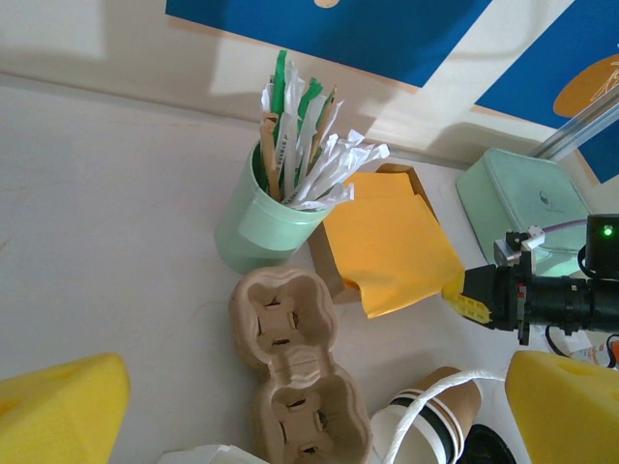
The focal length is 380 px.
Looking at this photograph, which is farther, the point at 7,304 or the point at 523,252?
the point at 523,252

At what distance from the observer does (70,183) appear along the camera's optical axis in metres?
0.450

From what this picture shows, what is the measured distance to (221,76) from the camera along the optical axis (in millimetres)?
569

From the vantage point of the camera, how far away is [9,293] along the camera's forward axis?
369mm

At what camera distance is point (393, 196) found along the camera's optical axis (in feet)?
2.011

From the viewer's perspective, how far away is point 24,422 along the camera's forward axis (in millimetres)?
63

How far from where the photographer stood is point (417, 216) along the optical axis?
0.604 meters

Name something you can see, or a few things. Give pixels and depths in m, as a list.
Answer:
- pulp carrier (291, 362): 0.367 m
- cup (426, 420): 0.389 m

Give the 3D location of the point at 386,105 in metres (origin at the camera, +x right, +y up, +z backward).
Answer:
(0.136, 0.224, -0.677)

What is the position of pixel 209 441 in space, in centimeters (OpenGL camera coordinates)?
(-10.0, -20.8, -37.5)

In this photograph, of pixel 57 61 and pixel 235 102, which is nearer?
pixel 57 61

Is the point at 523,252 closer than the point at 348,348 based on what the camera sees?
Yes

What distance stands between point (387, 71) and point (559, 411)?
2.017ft

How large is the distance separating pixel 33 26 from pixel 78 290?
337 mm

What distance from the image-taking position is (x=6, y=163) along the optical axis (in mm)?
432

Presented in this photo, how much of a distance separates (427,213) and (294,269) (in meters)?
0.290

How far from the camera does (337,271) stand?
479 millimetres

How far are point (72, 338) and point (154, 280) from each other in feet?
0.319
